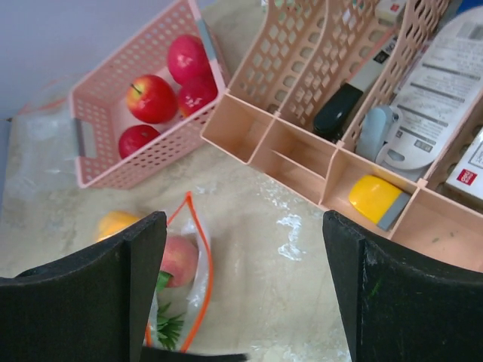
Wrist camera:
1. Would rotating the camera to the right push the glossy red fruit at (136, 136) further from the centre of view?
yes
2. Reading the photo as a north-up map, which of the glossy red fruit at (136, 136) or the pinkish fruit at (179, 256) would you reach first when walking in from its northern edge?
the glossy red fruit
3. A curtain is raised over the photo from its bottom edge. Which of the pinkish fruit at (179, 256) or the glossy red fruit at (136, 136) gets covered first?
the pinkish fruit
